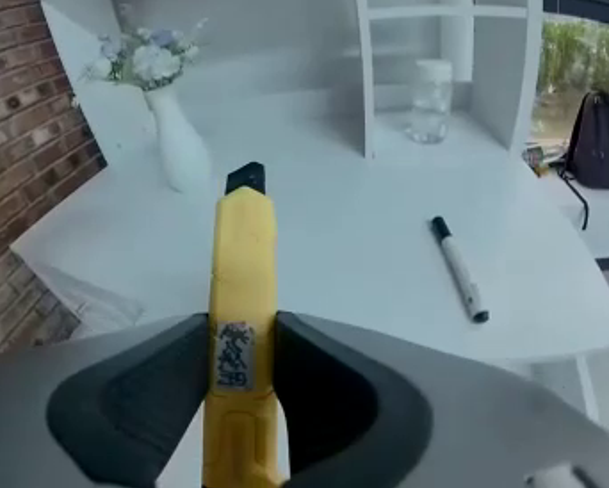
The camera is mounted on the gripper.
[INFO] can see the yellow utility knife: Yes.
